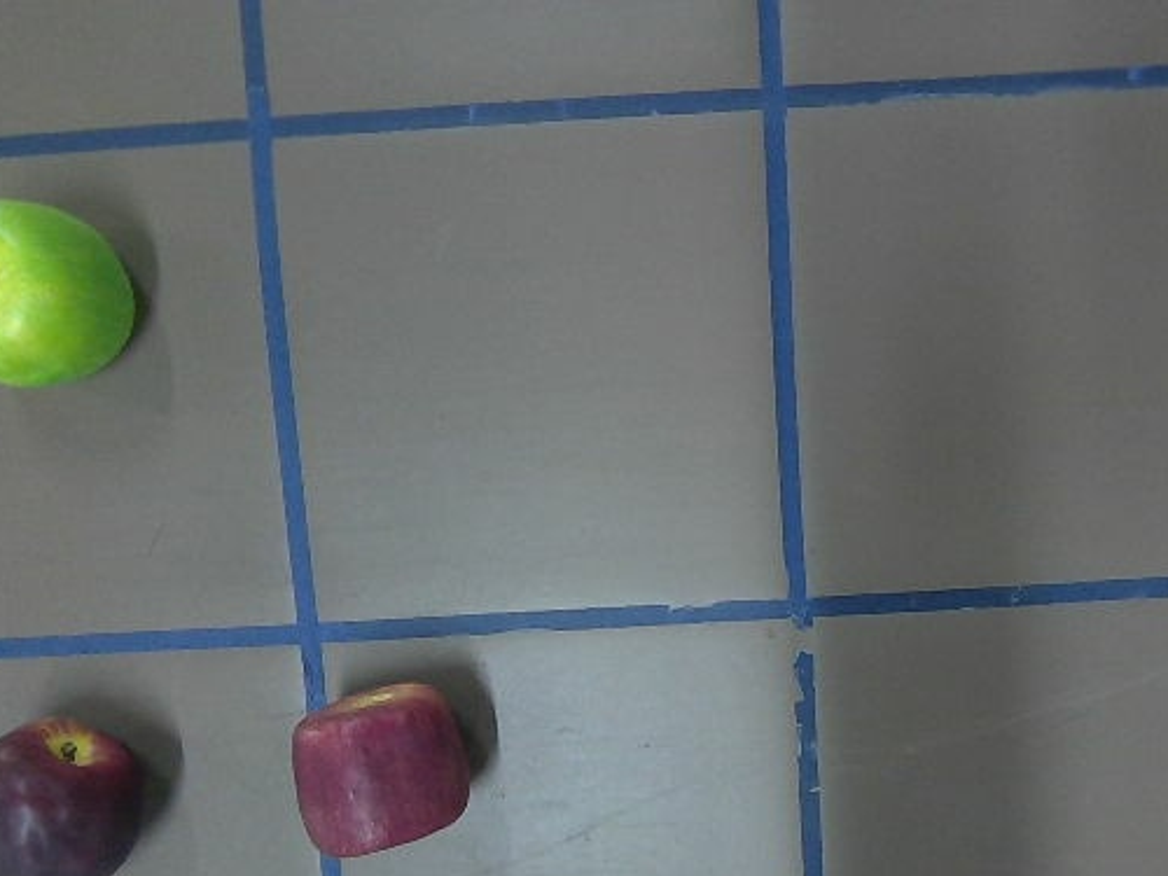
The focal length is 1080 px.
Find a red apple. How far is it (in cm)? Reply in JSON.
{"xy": [384, 767], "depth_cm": 46.9}
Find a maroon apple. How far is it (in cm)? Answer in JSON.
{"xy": [59, 809], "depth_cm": 47.8}
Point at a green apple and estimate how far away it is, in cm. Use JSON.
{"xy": [54, 290], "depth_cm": 45.8}
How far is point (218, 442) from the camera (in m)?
0.517
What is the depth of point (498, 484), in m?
0.518
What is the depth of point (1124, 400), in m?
0.511
